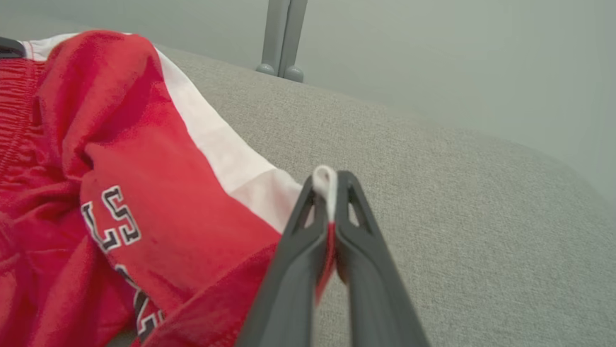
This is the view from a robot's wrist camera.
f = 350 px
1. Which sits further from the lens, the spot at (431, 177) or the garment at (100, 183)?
Looks like the spot at (431, 177).
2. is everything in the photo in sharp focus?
no, the near gripper fingers are blurry
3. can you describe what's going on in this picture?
a gripper is pinching the edge of a red and white garment with black and white lettering on it. the cloth is bunched up on the left side of a plain grey surface. a pale wall or panel is behind it, with a couple of grey bars at the top.
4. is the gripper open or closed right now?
closed, pinching some fabric
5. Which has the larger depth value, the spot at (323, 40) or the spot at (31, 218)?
That's the spot at (323, 40).
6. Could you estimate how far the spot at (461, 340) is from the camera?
Approximately 183 mm.
